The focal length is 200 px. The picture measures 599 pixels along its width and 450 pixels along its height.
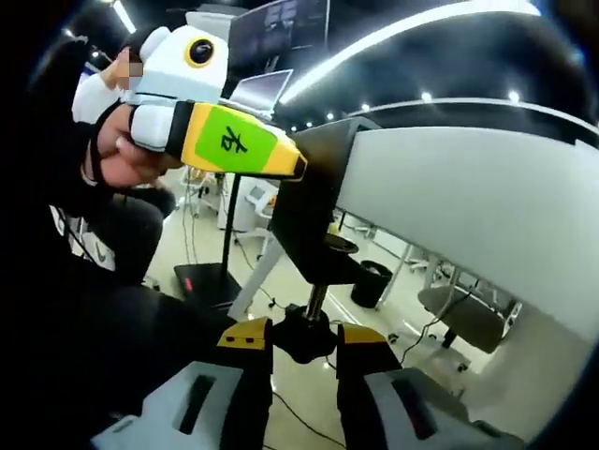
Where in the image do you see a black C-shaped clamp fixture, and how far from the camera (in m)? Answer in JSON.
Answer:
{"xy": [314, 225], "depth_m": 0.065}

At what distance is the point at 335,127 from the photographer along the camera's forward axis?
6.0 cm

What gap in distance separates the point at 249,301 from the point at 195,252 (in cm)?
85.4

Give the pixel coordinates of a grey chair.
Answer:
[458, 319]

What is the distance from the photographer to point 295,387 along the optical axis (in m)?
0.58

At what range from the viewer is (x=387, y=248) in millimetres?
2918

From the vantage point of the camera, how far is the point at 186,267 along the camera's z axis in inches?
39.60

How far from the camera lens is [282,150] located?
60 millimetres

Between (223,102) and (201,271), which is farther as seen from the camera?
(201,271)

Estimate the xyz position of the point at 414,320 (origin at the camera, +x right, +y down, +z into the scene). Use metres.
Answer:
(0.826, 0.739, 1.258)

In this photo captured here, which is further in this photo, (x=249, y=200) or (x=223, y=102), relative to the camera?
(x=249, y=200)

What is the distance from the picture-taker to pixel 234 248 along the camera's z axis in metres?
1.64

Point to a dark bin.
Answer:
(375,280)

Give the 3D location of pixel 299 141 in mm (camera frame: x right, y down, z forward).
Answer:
(-4, -39, 85)

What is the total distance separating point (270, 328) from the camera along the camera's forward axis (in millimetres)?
90

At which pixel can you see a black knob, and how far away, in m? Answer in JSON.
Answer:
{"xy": [300, 329], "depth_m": 0.093}

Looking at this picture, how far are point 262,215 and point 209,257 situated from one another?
543 millimetres

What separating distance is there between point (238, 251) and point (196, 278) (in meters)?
0.67

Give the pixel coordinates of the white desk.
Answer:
[469, 206]

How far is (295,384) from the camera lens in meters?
0.59
